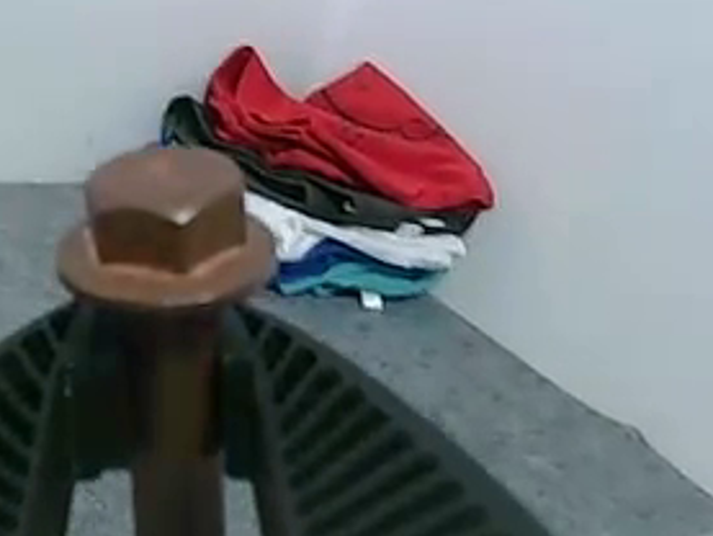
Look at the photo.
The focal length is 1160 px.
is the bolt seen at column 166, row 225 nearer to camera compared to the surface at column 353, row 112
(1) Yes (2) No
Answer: (1)
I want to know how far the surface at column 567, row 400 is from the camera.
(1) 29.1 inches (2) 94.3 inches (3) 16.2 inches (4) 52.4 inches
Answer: (1)
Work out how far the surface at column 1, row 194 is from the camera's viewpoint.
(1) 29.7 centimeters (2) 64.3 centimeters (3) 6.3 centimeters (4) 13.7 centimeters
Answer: (2)
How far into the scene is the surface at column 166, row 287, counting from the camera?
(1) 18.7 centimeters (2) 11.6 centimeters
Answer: (2)
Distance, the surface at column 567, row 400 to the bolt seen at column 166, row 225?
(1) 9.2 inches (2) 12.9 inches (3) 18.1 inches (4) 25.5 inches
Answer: (4)
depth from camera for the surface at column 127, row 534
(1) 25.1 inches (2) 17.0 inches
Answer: (2)
